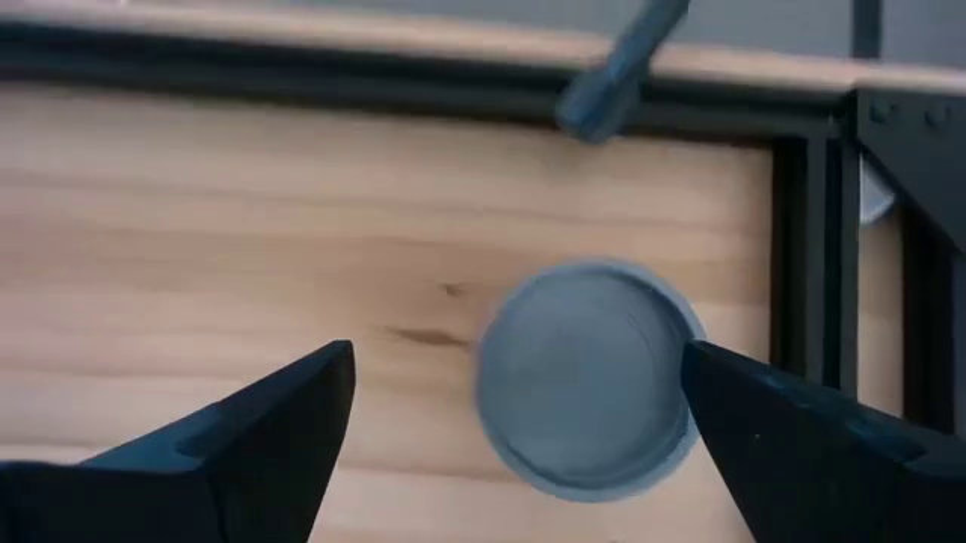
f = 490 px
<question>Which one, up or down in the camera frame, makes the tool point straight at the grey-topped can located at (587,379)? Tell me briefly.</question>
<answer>Nudge it down.</answer>
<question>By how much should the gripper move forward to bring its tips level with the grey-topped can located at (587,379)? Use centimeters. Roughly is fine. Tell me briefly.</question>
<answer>About 3 cm, forward only.</answer>
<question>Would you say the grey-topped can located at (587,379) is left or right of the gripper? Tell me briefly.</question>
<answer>That's right.</answer>
